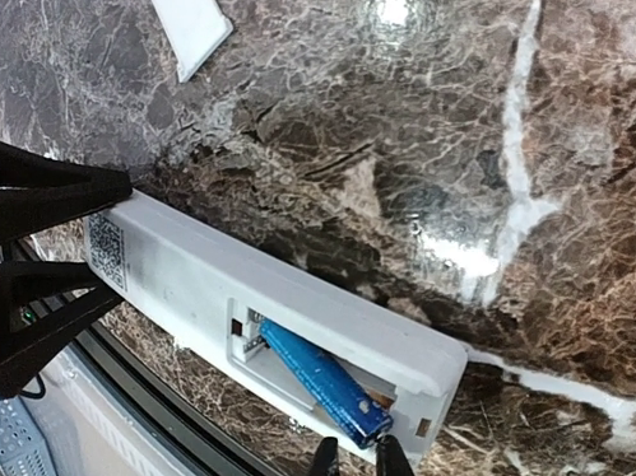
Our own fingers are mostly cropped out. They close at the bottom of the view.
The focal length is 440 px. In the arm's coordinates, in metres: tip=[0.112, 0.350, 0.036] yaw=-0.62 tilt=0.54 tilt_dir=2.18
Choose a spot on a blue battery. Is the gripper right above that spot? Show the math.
Blue battery: pixel (358, 415)
Going straight down, the gripper lands at: (357, 453)
Error right in the picture ≈ 0.000 m
Error up in the picture ≈ 0.011 m
Picture right, in the arm's axes = (cos(yaw), sin(yaw)) = (cos(-0.62), sin(-0.62)) = (0.814, -0.581)
Picture up, in the arm's axes = (-sin(yaw), cos(yaw)) = (0.581, 0.814)
Move = error right · picture right + error up · picture up = 0.000 · (0.814, -0.581) + 0.011 · (0.581, 0.814) = (0.006, 0.009) m
New position = tip + move = (0.112, 0.350) + (0.006, 0.009) = (0.118, 0.359) m
Length of the move = √(0.006² + 0.009²) = 0.011 m
Lined up (within 0.02 m)? 0.011 < 0.02, so yes
